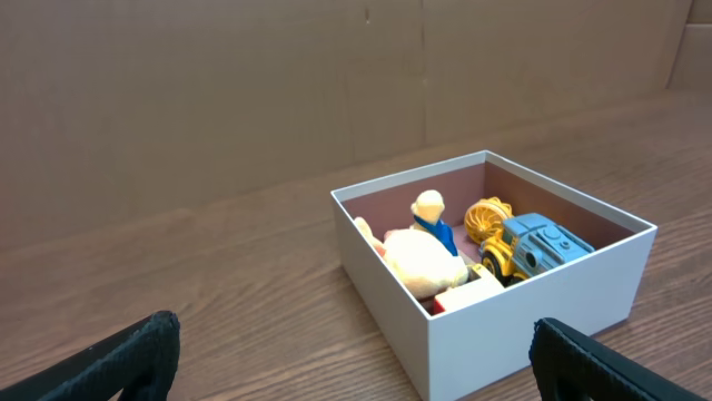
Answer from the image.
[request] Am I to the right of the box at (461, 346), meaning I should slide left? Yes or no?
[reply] No.
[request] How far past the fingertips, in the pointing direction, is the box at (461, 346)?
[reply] Estimated 0.092 meters.
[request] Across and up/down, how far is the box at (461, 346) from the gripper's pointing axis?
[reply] You'd move 0.065 meters to the right and 0.108 meters down.
